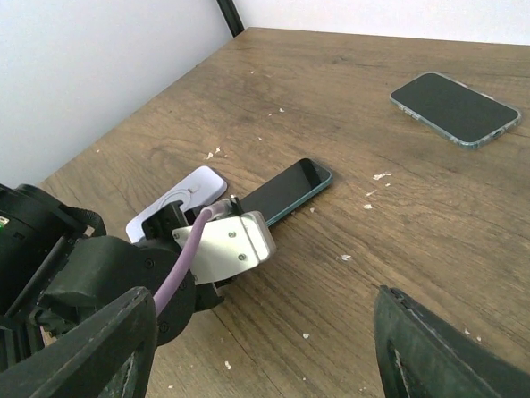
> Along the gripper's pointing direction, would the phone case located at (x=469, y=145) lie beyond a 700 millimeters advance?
no
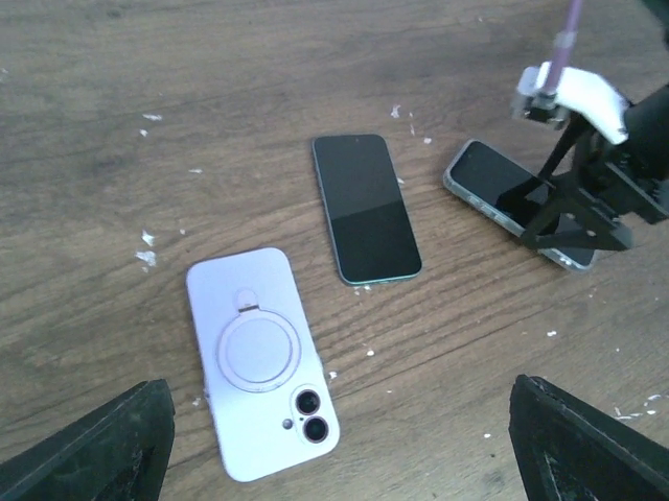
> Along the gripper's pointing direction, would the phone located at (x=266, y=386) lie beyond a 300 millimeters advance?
no
